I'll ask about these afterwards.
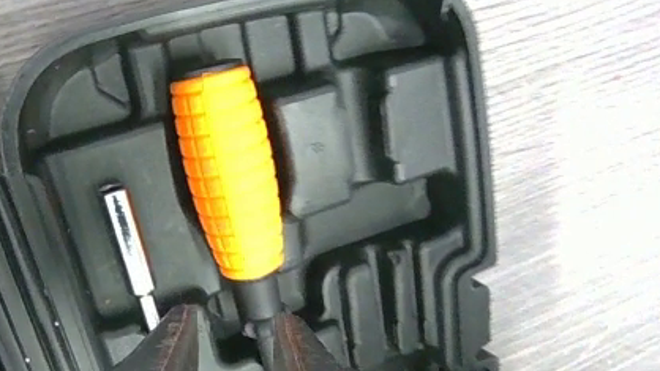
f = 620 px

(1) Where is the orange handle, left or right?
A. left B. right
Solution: A
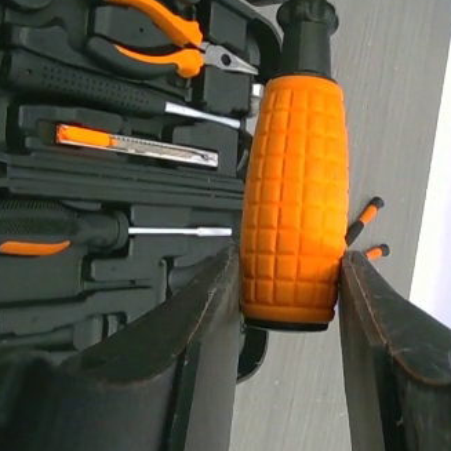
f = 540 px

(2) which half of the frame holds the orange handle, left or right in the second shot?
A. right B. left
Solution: A
